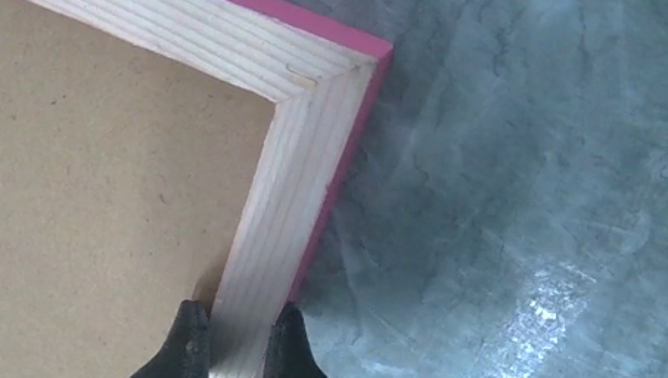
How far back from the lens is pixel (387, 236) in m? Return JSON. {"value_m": 0.143}
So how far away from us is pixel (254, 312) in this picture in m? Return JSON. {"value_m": 0.143}
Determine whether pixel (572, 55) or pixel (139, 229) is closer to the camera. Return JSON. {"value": "pixel (572, 55)"}
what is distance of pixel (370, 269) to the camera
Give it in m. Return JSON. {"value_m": 0.147}
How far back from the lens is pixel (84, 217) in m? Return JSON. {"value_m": 0.154}
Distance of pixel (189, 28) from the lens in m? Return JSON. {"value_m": 0.129}
